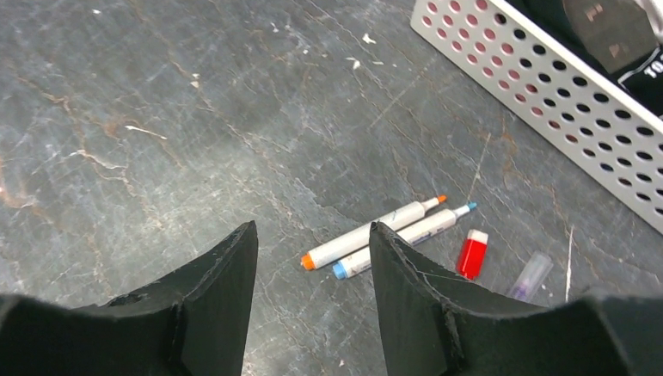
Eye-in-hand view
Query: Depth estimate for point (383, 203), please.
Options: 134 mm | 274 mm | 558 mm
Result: 274 mm
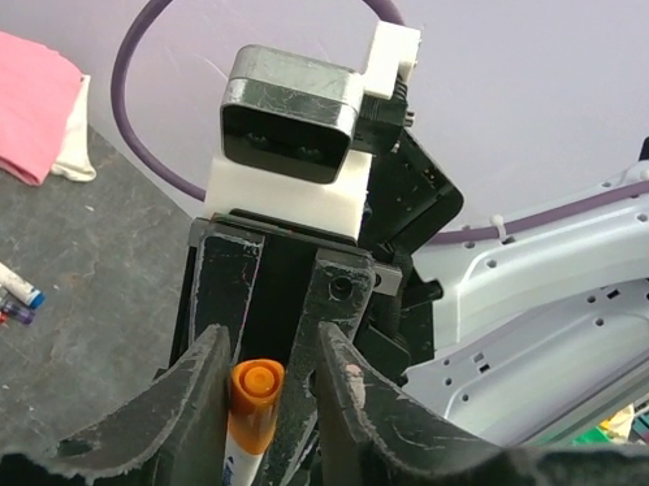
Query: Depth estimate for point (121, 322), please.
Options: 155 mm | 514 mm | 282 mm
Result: 514 mm
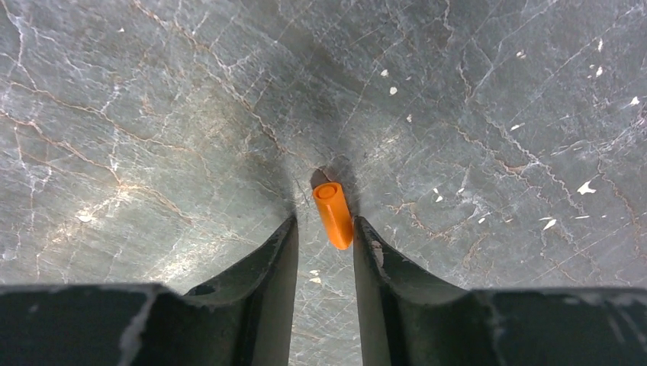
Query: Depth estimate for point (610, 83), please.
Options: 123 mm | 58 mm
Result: 123 mm
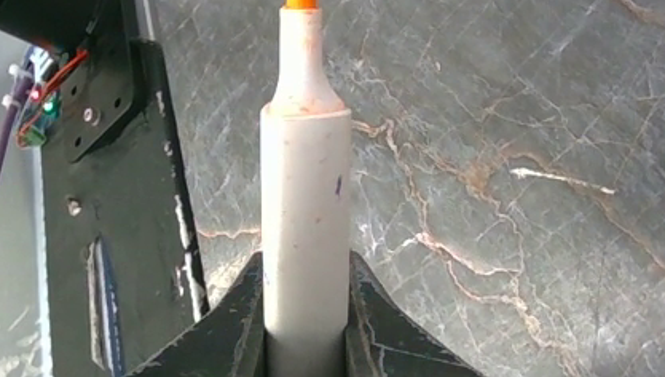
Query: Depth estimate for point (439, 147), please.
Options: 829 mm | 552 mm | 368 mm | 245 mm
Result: 245 mm
